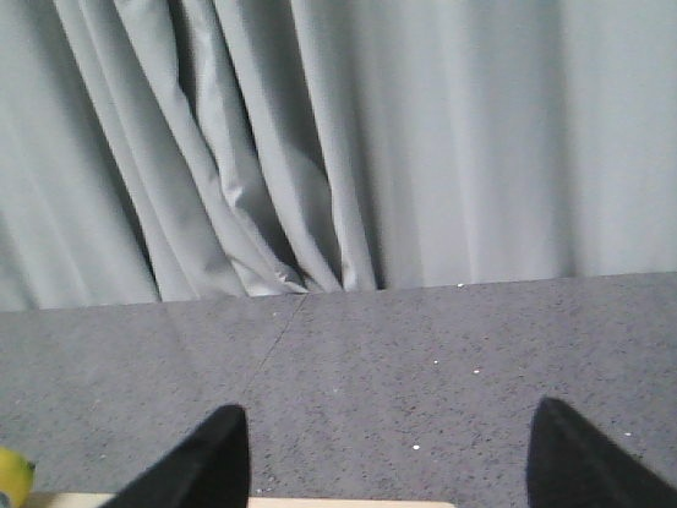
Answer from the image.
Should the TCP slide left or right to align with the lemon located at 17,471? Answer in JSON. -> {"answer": "left"}
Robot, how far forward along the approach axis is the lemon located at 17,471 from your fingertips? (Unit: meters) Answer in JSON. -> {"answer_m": 0.253}
